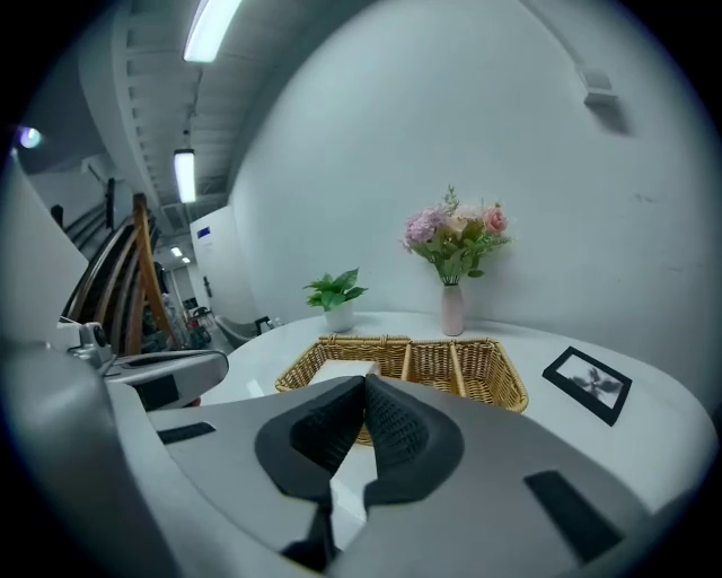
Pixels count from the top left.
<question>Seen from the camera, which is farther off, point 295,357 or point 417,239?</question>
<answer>That would be point 295,357.</answer>
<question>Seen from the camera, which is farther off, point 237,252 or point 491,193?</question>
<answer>That would be point 237,252.</answer>
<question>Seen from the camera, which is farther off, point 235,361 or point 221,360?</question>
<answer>That would be point 235,361.</answer>
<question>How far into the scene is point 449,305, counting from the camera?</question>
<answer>I'd estimate 38.3 cm.</answer>
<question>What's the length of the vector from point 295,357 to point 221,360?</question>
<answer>approx 34.7 cm</answer>
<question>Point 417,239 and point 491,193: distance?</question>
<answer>I'd say 24.0 cm.</answer>
